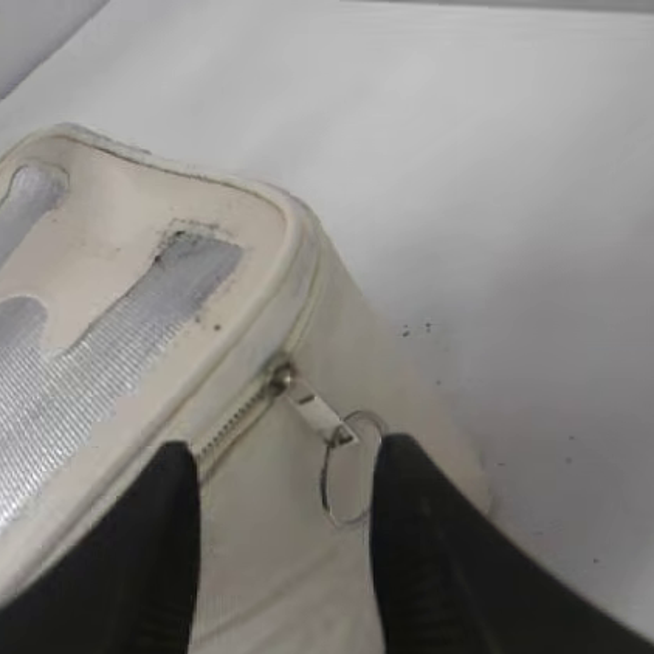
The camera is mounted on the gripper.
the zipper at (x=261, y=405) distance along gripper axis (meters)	0.055
